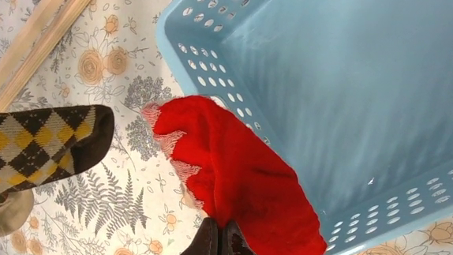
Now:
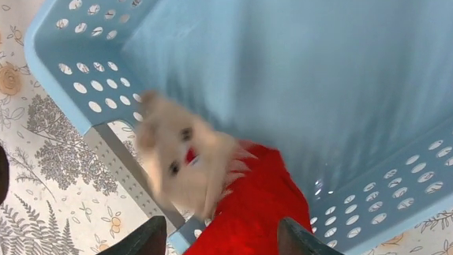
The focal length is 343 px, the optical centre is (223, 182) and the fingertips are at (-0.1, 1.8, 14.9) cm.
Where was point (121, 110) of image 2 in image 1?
[219, 88]
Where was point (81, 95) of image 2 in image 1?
[193, 70]
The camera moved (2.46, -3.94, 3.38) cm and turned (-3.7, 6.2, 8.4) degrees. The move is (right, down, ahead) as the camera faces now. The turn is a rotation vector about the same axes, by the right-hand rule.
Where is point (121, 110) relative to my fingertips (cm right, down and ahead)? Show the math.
Same point in image 1: (219, 88)
Lens distortion: small
Corrected for the turn = (219, 88) rotated by (3.7, -6.2, -8.4) degrees = (166, 67)
Shift in x = 166 − 121 = 45 px
Pixels from centre = 166 − 223 = -57 px
Depth = (focal length × move right − pixels from centre × move ahead) / shift = (343 × 2.46 − (-57) × 3.38) / 45 = (843.78 − (-192.66)) / 45 = 1036.44 / 45 = 23.0 cm
Right of the camera = (x − centre x) × depth / focal length = (121 − 223) × 23.0 / 343 = -6.8 cm
Down from the camera = (y − centre y) × depth / focal length = (110 − 182) × 23.0 / 343 = -4.8 cm
From the fingertips = (right, down, depth) − fingertips = (-6.8, -4.8, 23.0) − (-0.1, 1.8, 14.9) = (-6.7, -6.6, 8.1) cm
Between the fingers? no
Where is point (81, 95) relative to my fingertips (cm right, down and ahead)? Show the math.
Same point in image 1: (193, 70)
Lens distortion: small
Corrected for the turn = (193, 70) rotated by (3.7, -6.2, -8.4) degrees = (136, 51)
Shift in x = 136 − 81 = 55 px
Pixels from centre = 136 − 223 = -87 px
Depth = (focal length × move right − pixels from centre × move ahead) / shift = (343 × 2.46 − (-87) × 3.38) / 55 = (843.78 − (-294.06)) / 55 = 1137.84 / 55 = 20.7 cm
Right of the camera = (x − centre x) × depth / focal length = (81 − 223) × 20.7 / 343 = -8.6 cm
Down from the camera = (y − centre y) × depth / focal length = (95 − 182) × 20.7 / 343 = -5.3 cm
From the fingertips = (right, down, depth) − fingertips = (-8.6, -5.3, 20.7) − (-0.1, 1.8, 14.9) = (-8.5, -7.1, 5.8) cm
Between the fingers? no
